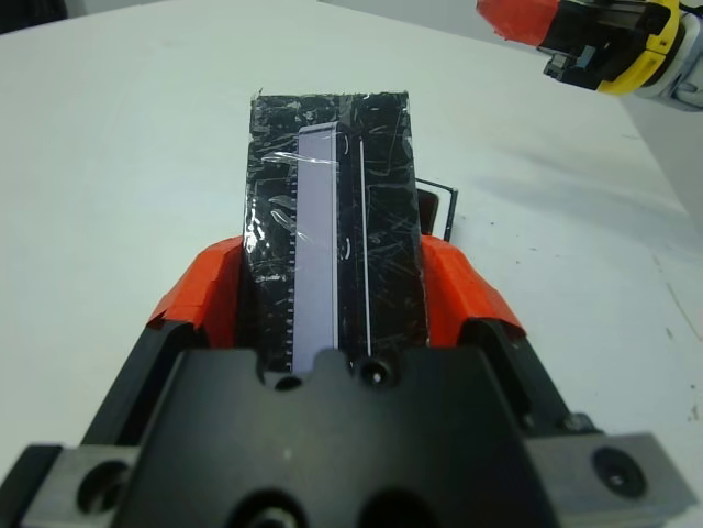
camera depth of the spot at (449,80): 43 cm.
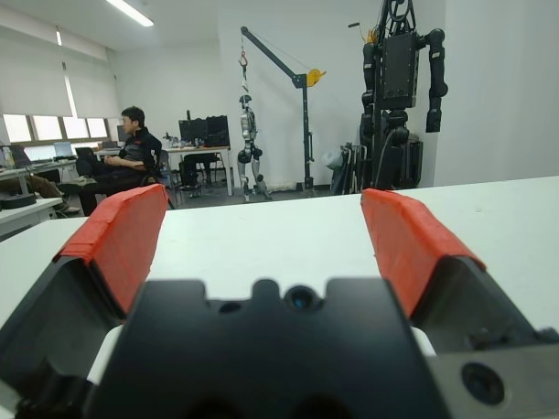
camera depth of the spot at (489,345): 6 cm.
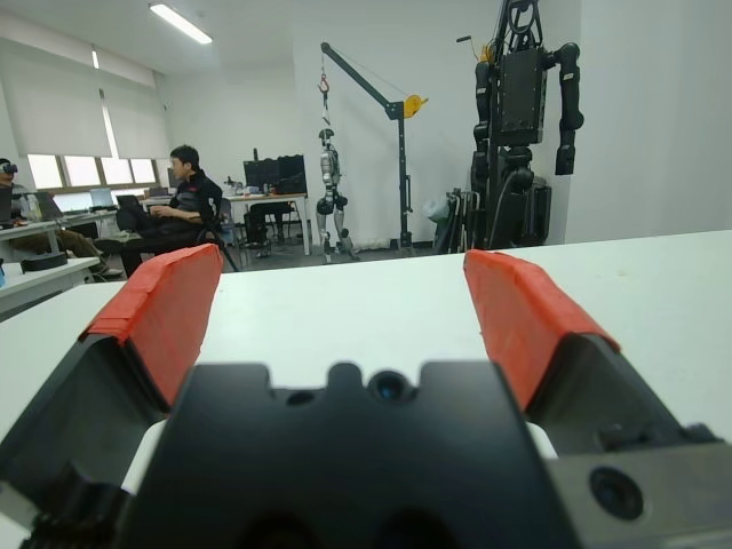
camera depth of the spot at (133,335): 8 cm.
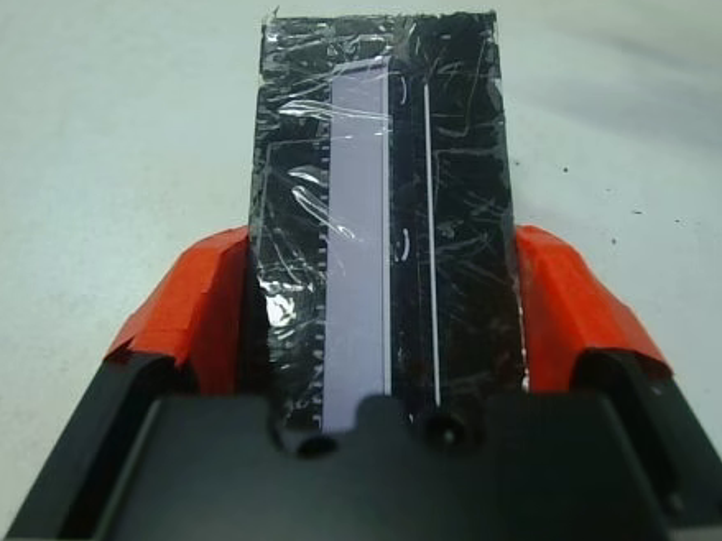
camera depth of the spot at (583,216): 19 cm.
